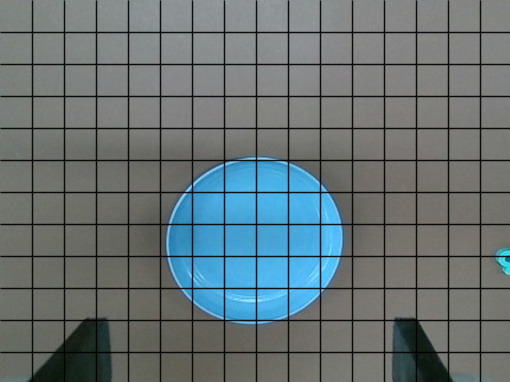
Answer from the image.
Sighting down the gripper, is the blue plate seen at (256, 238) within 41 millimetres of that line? No
